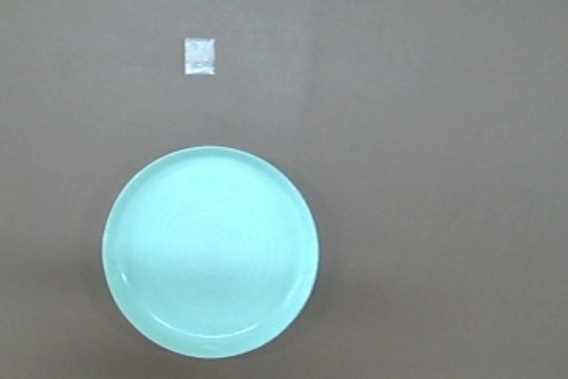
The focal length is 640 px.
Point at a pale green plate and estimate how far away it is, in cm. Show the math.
Position in the image: (211, 241)
Opposite edges: (102, 252), (318, 252)
Span in pixels = 318 - 102 = 216 px
True span ~ 18.7 cm
Distance = focal length * true span / span in pixels = 640 * 18.7 / 216 = 55.4 cm
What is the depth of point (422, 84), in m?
0.536
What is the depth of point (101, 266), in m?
0.569
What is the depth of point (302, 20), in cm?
52.8
